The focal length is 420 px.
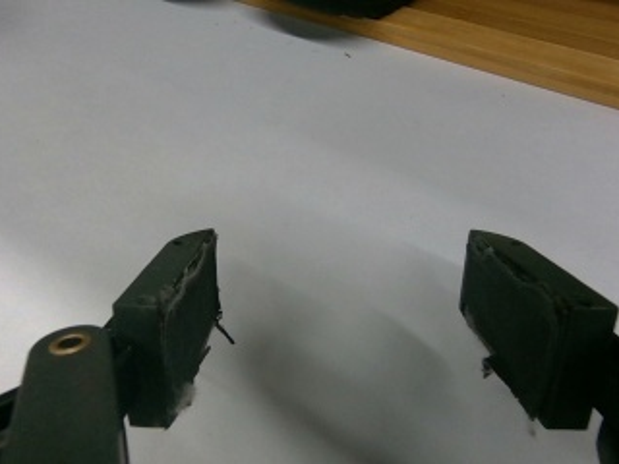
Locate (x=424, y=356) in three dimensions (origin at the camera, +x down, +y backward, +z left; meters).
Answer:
(0.034, -0.116, -0.032)

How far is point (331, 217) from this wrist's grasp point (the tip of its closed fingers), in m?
0.035

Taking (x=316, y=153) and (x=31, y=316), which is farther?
(x=316, y=153)

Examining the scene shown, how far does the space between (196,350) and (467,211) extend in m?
0.104

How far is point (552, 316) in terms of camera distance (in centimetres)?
6.7

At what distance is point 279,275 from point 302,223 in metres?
0.022

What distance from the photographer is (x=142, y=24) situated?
0.738 feet

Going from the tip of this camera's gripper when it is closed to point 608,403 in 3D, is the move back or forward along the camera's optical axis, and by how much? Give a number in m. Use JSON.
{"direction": "back", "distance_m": 0.047}

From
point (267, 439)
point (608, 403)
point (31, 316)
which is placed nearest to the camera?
point (608, 403)

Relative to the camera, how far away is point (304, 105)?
181mm

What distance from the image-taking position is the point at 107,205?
150mm

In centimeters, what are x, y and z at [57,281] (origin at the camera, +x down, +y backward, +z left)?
(1.6, -13.2, 8.0)

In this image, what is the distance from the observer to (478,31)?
193 millimetres

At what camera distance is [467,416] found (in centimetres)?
10.7

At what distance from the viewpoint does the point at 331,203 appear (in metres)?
0.149

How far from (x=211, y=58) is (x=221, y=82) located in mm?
21

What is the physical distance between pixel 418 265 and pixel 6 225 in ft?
0.466

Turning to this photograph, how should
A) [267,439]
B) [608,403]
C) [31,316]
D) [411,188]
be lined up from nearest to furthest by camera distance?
1. [608,403]
2. [267,439]
3. [31,316]
4. [411,188]

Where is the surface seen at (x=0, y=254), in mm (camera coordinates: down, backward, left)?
(7, -138, 103)

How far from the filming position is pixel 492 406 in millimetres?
108

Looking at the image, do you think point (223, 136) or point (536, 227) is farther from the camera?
point (223, 136)

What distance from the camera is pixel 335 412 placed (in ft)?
0.354

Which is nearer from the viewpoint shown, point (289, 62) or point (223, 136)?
point (223, 136)

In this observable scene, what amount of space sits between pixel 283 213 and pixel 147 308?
0.280ft

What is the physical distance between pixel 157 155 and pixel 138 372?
116 mm

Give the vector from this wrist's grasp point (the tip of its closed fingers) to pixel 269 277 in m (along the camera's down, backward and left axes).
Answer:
(0.008, -0.019, 0.019)

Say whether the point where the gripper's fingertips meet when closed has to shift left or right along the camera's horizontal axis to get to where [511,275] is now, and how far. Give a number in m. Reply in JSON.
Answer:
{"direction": "right", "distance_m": 0.030}
